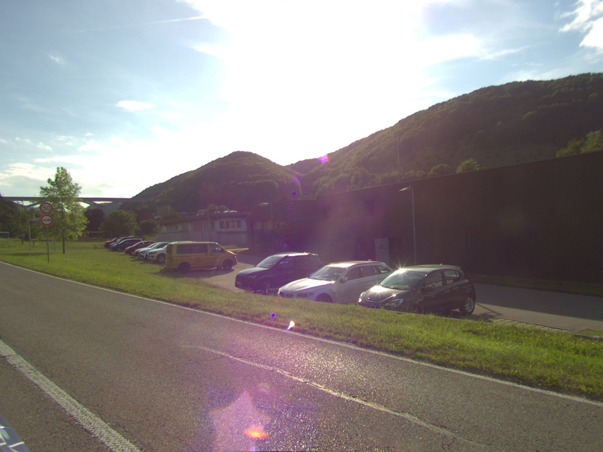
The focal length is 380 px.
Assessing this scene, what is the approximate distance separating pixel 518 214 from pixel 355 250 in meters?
12.5

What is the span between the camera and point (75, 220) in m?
35.1

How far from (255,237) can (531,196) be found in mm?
25459

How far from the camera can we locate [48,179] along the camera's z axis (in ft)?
112

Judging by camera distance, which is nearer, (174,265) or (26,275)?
(26,275)

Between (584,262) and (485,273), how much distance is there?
182 inches

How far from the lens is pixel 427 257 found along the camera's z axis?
2411cm

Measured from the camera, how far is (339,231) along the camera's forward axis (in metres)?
31.2

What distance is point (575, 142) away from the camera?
60.1 m

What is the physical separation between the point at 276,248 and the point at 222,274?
15.6 metres

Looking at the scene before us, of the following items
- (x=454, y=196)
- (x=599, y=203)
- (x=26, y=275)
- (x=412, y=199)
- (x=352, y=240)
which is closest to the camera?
(x=26, y=275)

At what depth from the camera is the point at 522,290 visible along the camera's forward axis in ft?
52.4

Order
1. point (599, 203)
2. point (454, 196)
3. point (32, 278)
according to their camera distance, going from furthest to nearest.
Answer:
1. point (454, 196)
2. point (599, 203)
3. point (32, 278)

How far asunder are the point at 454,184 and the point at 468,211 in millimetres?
1807

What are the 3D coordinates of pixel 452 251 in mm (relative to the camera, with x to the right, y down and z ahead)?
(8901, 1441, 22717)

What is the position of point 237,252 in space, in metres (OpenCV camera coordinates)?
(-7.33, 2.94, 42.71)

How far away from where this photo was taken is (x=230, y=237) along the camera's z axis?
57.8 meters

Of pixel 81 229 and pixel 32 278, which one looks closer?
pixel 32 278

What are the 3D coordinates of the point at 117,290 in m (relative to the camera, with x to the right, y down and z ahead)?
(-4.92, 1.69, 9.84)

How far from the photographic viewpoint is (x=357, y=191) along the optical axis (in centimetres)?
2912

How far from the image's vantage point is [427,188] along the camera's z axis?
23827 mm

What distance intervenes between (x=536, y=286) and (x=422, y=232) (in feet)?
28.4

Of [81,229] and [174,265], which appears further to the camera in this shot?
[81,229]
